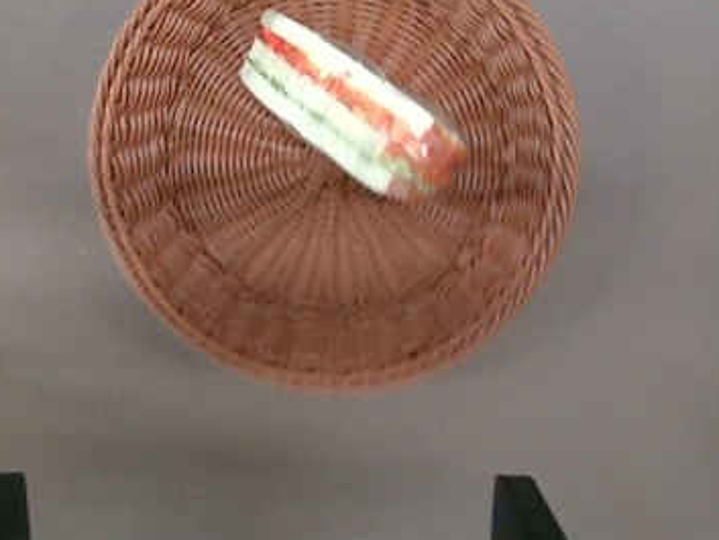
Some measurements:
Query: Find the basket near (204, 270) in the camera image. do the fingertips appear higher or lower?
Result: lower
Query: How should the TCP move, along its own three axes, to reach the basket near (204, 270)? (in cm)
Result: 6.6 to the left, 3.3 down and 36.5 forward
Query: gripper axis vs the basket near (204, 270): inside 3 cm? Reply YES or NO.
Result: NO
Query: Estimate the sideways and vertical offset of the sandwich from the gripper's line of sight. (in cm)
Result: 2.6 to the right and 7.5 up
